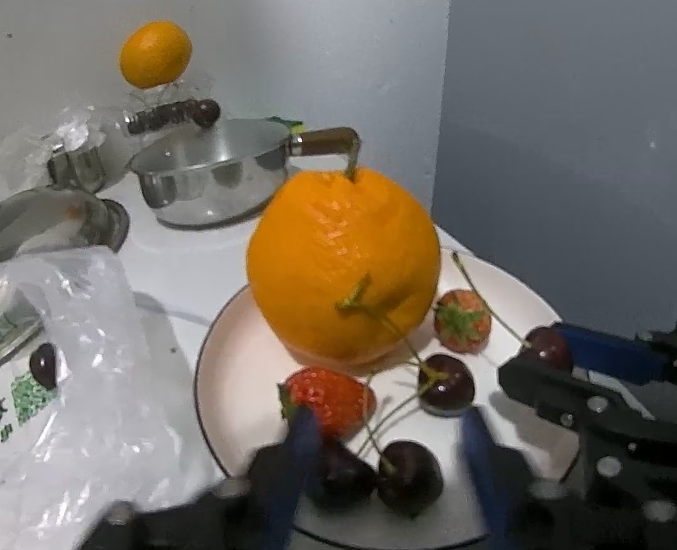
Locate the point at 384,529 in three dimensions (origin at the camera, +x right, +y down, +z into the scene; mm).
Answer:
(15, 91, 117)

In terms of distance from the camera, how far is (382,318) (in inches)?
6.15

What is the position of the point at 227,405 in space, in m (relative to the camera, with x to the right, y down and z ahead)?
(-0.051, 0.057, 0.163)

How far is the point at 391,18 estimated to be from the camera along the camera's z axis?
595mm

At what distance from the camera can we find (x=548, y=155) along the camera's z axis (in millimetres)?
366

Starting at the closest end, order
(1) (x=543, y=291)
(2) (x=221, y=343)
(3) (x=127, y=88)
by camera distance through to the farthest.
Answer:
(2) (x=221, y=343) → (1) (x=543, y=291) → (3) (x=127, y=88)

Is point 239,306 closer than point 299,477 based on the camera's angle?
No

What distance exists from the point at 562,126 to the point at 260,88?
0.470m

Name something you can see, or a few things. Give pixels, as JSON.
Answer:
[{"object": "bag", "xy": [10, 392]}]

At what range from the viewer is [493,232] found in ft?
1.593

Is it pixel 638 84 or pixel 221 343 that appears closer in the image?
pixel 221 343

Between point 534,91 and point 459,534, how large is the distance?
0.421 metres

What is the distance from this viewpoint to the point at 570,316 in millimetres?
395

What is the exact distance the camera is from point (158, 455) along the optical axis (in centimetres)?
13.5

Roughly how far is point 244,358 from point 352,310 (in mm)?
74

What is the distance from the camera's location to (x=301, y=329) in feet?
0.523

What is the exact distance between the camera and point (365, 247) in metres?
0.147

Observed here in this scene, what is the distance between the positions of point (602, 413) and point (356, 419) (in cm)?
9.6
